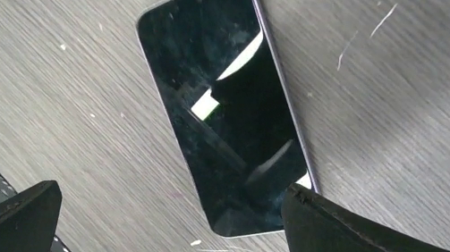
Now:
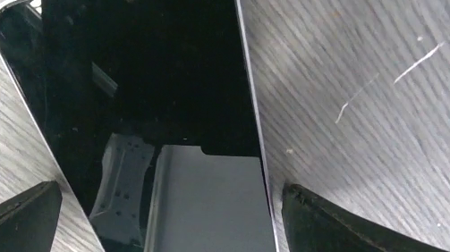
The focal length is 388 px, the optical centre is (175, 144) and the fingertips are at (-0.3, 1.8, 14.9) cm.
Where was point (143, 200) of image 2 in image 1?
[221, 130]
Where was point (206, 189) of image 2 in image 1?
[254, 123]
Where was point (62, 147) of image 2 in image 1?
[167, 96]
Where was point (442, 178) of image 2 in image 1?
[438, 110]
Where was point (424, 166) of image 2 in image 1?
[419, 100]
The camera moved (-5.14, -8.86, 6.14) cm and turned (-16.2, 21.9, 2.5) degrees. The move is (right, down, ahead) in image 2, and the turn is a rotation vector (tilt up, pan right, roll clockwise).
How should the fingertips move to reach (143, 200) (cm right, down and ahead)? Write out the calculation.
In image 1: (221, 130)
Lens distortion: small
Corrected for the turn = (221, 130) rotated by (16.2, -21.9, -2.5) degrees = (64, 14)
Disparity in y = 14 − 200 = -186 px
Pixels from centre = 14 − 144 = -130 px
Depth = (focal length × move down − pixels from centre × move ahead) ÷ disparity = (388 × (-8.86) − (-130) × 6.14) ÷ (-186) = (-3437.68 − (-798.2)) ÷ (-186) = -2639.48 ÷ (-186) = 14.2 cm
Right of the camera = (x − centre x) × depth ÷ focal length = (143 − 175) × 14.2 ÷ 388 = -1.2 cm
Down from the camera = (y − centre y) × depth ÷ focal length = (200 − 144) × 14.2 ÷ 388 = 2.0 cm
Offset = (right, down, depth) − fingertips = (-1.2, 2.0, 14.2) − (-0.3, 1.8, 14.9) = (-0.9, 0.2, -0.7) cm
Between the fingers? yes
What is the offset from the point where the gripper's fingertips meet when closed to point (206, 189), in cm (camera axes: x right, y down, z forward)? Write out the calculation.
In image 1: (254, 123)
Lens distortion: small
Corrected for the turn = (254, 123) rotated by (16.2, -21.9, -2.5) degrees = (99, 7)
Disparity in y = 7 − 189 = -182 px
Pixels from centre = 7 − 144 = -137 px
Depth = (focal length × move down − pixels from centre × move ahead) ÷ disparity = (388 × (-8.86) − (-137) × 6.14) ÷ (-182) = (-3437.68 − (-841.18)) ÷ (-182) = -2596.5 ÷ (-182) = 14.3 cm
Right of the camera = (x − centre x) × depth ÷ focal length = (206 − 175) × 14.3 ÷ 388 = 1.1 cm
Down from the camera = (y − centre y) × depth ÷ focal length = (189 − 144) × 14.3 ÷ 388 = 1.7 cm
Offset = (right, down, depth) − fingertips = (1.1, 1.7, 14.3) − (-0.3, 1.8, 14.9) = (1.4, -0.1, -0.6) cm
Between the fingers? yes
